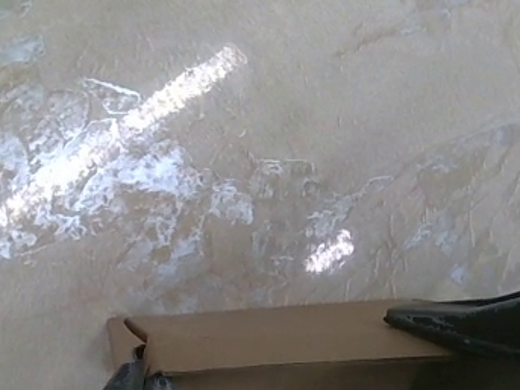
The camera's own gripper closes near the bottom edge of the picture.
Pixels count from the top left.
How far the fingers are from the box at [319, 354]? 1.9 inches
